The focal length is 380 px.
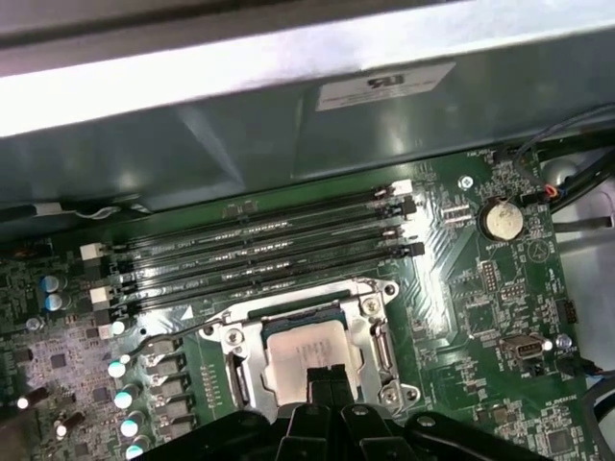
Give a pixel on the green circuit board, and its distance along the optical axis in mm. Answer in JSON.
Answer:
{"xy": [480, 288], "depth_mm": 201}

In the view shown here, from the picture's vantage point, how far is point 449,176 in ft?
0.661

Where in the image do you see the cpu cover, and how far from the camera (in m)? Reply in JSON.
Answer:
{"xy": [375, 341], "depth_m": 0.191}

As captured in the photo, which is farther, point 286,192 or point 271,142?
point 286,192

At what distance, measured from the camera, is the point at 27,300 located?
18.6 cm

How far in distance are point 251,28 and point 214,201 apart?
0.502 feet

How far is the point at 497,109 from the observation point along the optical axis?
13.1 cm

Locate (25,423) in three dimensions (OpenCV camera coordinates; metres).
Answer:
(-0.133, 0.090, 0.179)

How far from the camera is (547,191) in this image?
18.4cm

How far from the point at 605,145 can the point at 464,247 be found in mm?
113

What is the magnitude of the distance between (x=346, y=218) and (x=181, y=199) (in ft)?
0.265

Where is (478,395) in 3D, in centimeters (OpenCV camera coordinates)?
(9.1, 8.5, 20.0)

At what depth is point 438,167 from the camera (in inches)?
7.91

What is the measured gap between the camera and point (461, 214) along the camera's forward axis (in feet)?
0.661

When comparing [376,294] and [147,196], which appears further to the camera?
[376,294]

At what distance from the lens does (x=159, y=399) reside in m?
0.187

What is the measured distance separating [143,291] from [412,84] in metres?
0.157

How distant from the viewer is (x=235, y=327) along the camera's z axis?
0.187m

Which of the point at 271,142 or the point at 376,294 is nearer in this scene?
the point at 271,142
